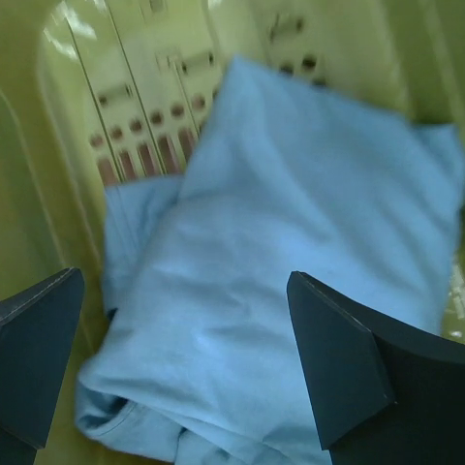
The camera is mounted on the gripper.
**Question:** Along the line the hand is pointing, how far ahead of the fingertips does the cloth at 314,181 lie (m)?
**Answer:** 0.078 metres

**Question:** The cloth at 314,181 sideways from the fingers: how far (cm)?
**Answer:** right: 7.3 centimetres

